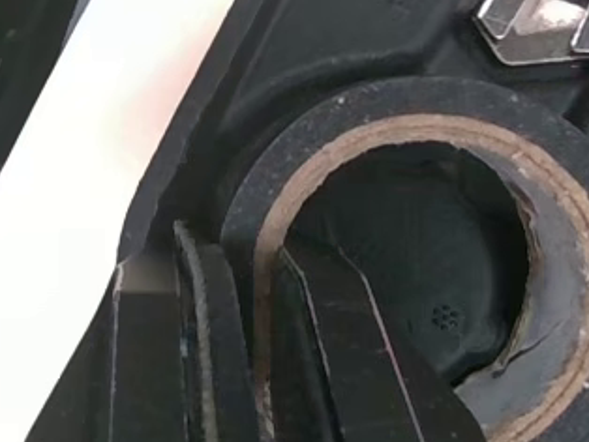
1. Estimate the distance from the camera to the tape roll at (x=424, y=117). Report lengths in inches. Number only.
3.6
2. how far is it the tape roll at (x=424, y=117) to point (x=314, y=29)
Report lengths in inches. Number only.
1.0
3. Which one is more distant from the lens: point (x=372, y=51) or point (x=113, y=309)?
point (x=372, y=51)
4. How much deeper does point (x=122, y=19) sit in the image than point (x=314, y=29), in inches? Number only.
1.1
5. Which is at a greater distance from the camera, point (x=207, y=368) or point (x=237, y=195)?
point (x=237, y=195)
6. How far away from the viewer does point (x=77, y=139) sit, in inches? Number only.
5.2
